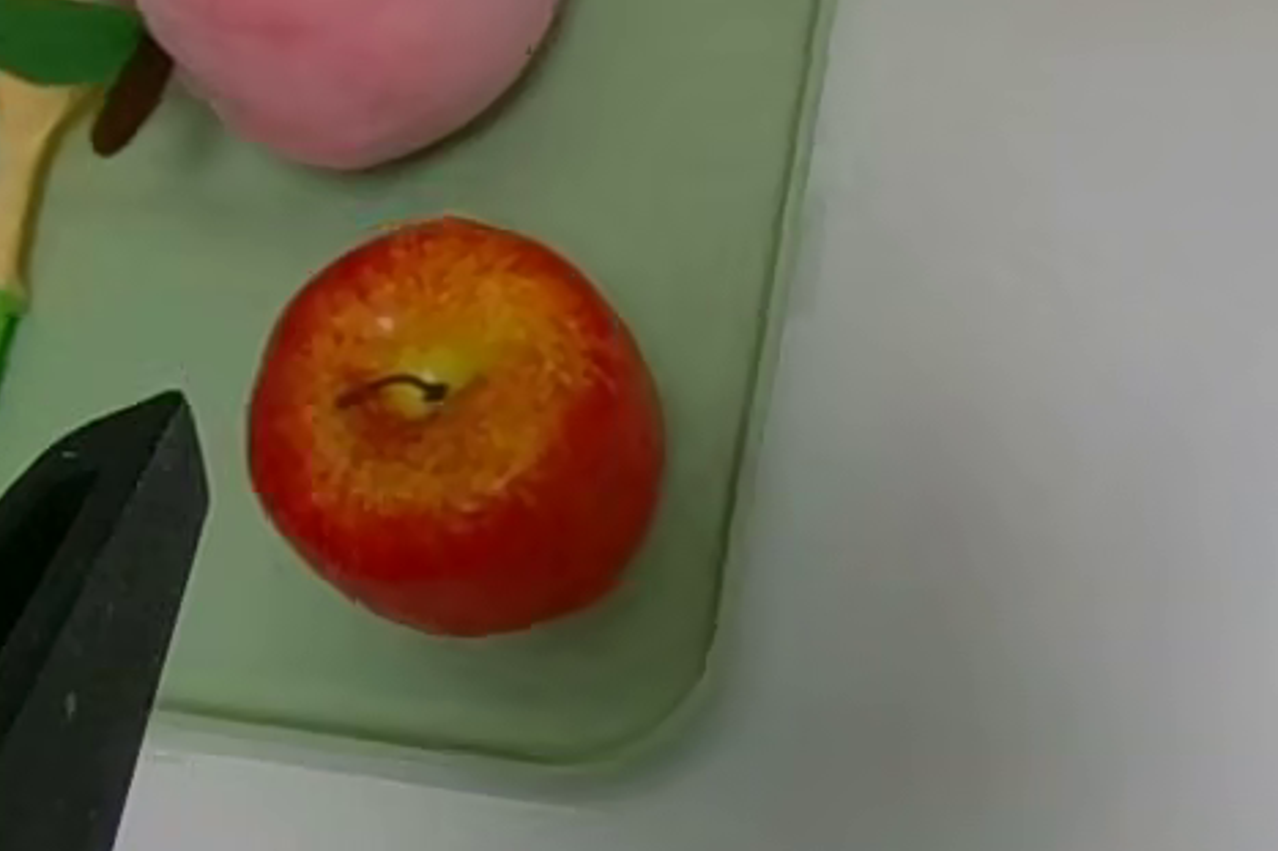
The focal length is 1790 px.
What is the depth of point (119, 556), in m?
0.11
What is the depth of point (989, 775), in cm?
35.1
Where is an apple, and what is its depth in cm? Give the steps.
Pixel: (458, 422)
Edge pixels: (261, 362), (661, 496)
Size in the image = √((661 - 261)² + (496 - 362)²) = 422 px
Actual size ≈ 7.9 cm
Depth = focal length · actual size / size in the image = 1790 · 7.9 / 422 = 33.5 cm
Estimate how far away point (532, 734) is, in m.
0.37
